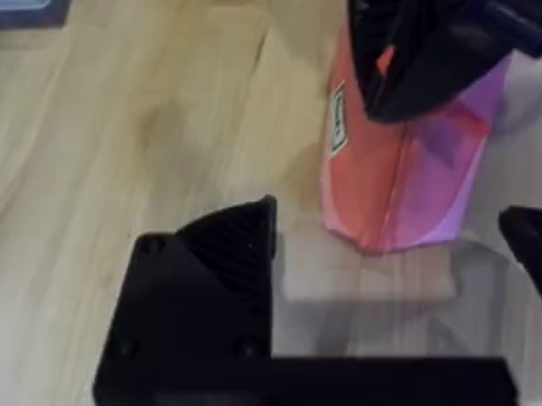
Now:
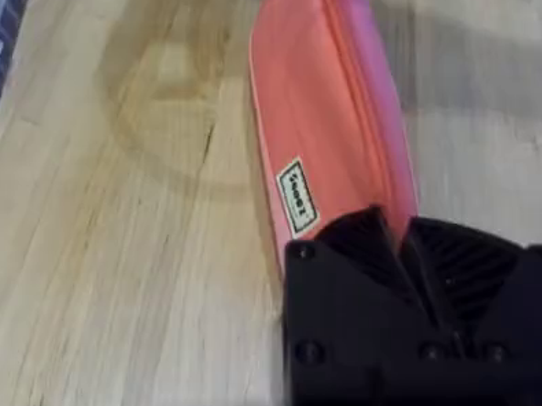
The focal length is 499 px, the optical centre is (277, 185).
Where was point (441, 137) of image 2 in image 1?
hidden
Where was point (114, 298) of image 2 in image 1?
[171, 191]
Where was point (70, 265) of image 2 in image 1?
[133, 160]
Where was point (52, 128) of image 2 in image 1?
[118, 32]
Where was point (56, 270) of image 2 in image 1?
[122, 164]
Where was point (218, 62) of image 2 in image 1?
out of view
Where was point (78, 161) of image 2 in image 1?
[141, 64]
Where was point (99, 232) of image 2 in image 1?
[158, 132]
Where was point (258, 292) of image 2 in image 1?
[299, 194]
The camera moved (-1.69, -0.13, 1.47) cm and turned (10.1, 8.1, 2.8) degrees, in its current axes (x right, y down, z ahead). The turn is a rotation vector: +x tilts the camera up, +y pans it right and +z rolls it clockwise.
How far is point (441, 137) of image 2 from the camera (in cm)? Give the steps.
Match in image 1: hidden, so can't triangulate
Depth ~ 32.7 cm
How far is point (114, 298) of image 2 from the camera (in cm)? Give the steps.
Match in image 1: (171, 191)
Lens distortion: small
Without the rotation = (171, 191) rotated by (-10.1, -8.1, -2.8) degrees = (94, 290)
Shift in x = 94 - 114 = -20 px
Pixels from centre = 94 - 277 = -183 px
Depth = (focal length * move right - pixels from centre * move ahead) / shift = (499 * (-1.69) - (-183) * 1.47) / (-20) = (-843.31 - (-269.01)) / (-20) = -574.3 / (-20) = 28.7 cm
